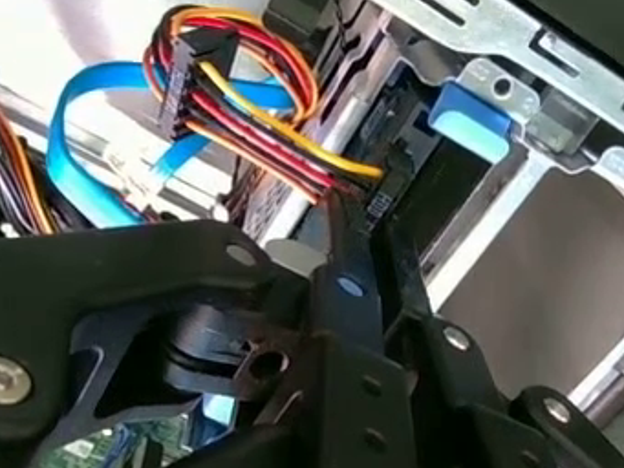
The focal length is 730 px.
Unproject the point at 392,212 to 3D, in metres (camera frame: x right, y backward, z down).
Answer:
(0.018, -0.162, -0.004)

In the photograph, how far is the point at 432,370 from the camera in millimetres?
117

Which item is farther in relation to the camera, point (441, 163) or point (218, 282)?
point (441, 163)

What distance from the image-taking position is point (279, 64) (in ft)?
0.66

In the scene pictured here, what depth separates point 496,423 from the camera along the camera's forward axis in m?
0.10

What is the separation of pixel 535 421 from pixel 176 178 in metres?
0.22

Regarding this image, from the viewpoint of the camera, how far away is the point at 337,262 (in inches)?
5.18

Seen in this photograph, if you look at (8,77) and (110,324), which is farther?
(8,77)

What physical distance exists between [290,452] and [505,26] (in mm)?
85

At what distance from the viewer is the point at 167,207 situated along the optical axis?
1.028 feet

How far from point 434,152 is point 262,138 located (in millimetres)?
37

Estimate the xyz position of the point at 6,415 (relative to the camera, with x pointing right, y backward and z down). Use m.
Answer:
(-0.030, -0.069, 0.018)

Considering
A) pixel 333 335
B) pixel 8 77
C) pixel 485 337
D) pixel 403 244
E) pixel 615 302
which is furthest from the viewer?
pixel 8 77

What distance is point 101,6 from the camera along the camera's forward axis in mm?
292

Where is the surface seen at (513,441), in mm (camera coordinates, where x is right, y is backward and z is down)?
(27, -97, 28)

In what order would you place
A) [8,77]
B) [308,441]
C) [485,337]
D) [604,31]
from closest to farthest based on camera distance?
[308,441]
[604,31]
[485,337]
[8,77]

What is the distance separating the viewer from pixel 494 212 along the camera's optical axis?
161mm

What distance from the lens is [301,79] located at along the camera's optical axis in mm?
203

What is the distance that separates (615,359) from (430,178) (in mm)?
59

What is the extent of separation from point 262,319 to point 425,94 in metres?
0.07

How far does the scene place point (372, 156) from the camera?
16.2cm

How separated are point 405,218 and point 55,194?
143 millimetres

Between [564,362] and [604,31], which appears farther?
[564,362]
